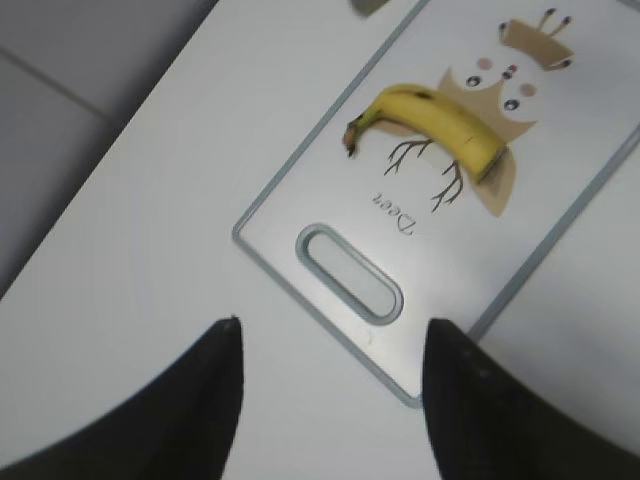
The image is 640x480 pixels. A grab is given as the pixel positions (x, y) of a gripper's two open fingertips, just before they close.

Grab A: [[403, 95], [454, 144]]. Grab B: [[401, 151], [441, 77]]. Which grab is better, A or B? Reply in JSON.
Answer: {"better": "B", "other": "too_narrow"}

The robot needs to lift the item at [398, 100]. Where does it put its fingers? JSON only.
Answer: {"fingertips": [[417, 154], [438, 83]]}

